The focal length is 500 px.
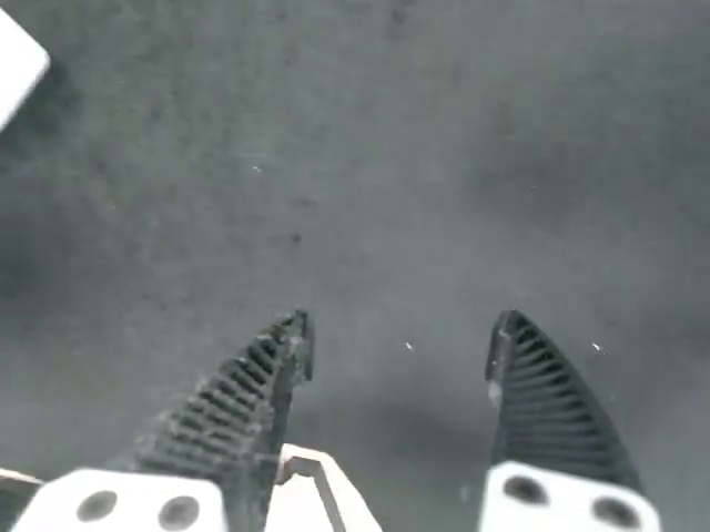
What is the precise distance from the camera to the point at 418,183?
17.9 centimetres

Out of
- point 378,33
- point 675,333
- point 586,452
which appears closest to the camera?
point 586,452

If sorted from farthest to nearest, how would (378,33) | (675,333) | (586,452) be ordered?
(675,333) > (378,33) > (586,452)

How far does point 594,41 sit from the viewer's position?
16.2cm

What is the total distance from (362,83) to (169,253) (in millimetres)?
95

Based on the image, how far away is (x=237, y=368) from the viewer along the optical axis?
0.11 metres

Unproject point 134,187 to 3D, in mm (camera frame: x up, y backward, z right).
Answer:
(28, -181, -83)

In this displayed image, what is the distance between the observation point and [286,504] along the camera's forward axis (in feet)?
0.76

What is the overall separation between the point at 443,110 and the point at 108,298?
0.15 meters

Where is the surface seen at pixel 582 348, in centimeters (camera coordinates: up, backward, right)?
(-3.3, -20.2, 8.8)

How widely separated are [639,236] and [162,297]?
7.17 inches

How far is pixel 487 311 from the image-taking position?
0.20 metres

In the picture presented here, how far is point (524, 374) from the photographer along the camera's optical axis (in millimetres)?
104

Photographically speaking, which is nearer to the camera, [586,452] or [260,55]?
[586,452]

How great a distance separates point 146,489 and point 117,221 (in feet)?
0.45

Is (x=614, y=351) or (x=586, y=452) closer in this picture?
(x=586, y=452)

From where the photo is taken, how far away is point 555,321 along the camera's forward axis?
0.650ft

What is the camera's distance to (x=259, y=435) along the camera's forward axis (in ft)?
0.30

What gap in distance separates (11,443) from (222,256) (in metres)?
0.14

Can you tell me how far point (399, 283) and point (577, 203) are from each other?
70 mm

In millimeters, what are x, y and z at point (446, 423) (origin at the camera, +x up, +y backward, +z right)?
(-68, -217, 35)

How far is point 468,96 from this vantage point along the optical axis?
0.17m
